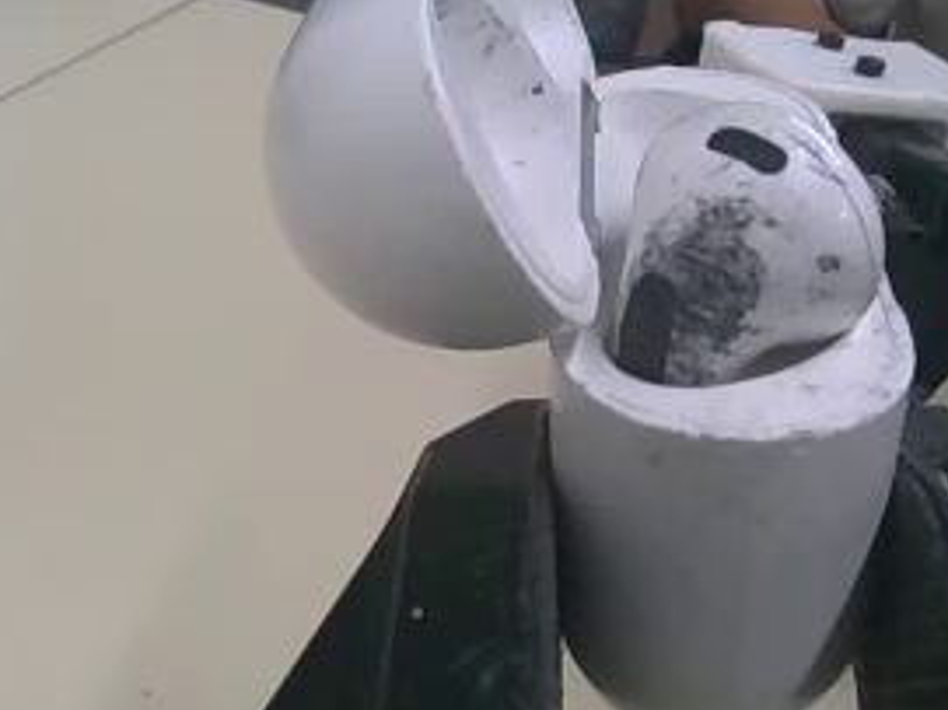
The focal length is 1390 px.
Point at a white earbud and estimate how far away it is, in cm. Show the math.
Location: (753, 243)
Opposite edges: (736, 379), (778, 109)
Apparent size = sqrt((778 - 736)^2 + (379 - 109)^2) = 273 px
True size ≈ 1.5 cm
Distance from the camera = focal length * true size / apparent size = 1390 * 1.5 / 273 = 7.6 cm
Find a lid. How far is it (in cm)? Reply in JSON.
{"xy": [435, 85], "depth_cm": 6.7}
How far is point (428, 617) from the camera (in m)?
0.067
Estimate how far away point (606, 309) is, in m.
0.075
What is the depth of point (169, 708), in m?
0.242
